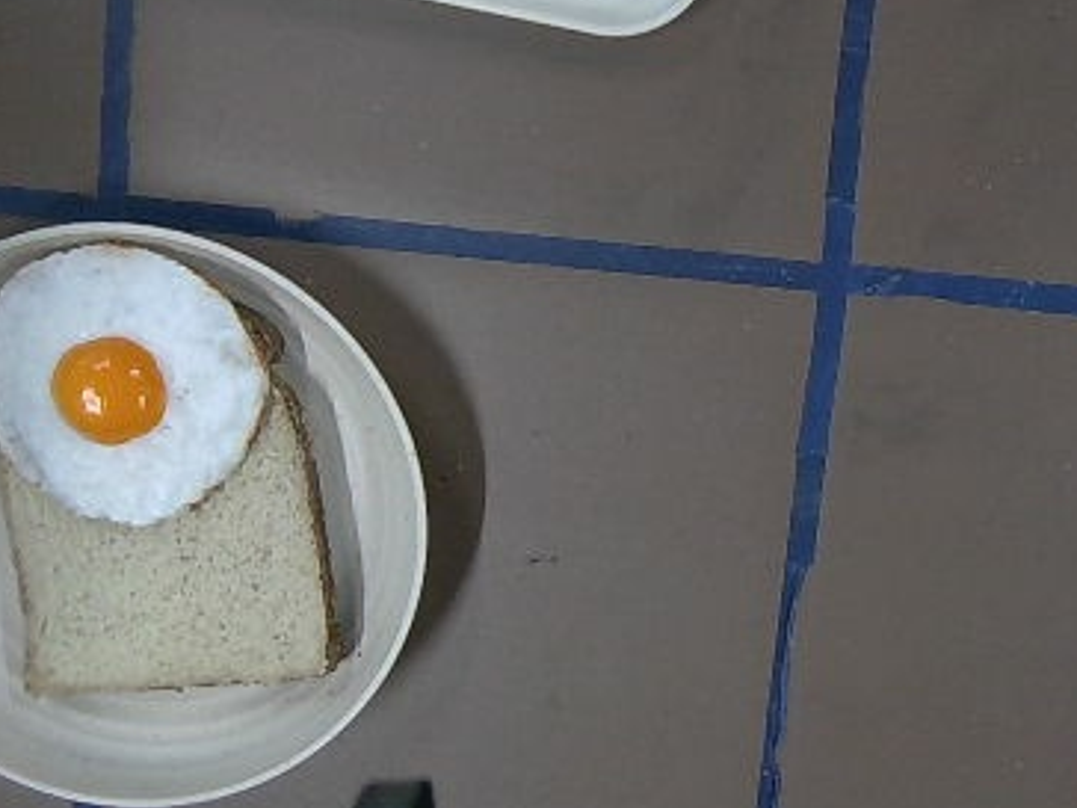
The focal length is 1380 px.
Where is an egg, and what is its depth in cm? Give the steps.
Pixel: (119, 365)
Edges: (14, 275), (219, 480)
Apparent size = √((219 − 14)² + (480 − 275)²) = 290 px
Real size ≈ 9.4 cm
Depth = focal length × real size / apparent size = 1380 × 9.4 / 290 = 44.7 cm
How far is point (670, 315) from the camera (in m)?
0.473
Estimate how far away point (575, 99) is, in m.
0.463
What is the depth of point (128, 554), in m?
0.470
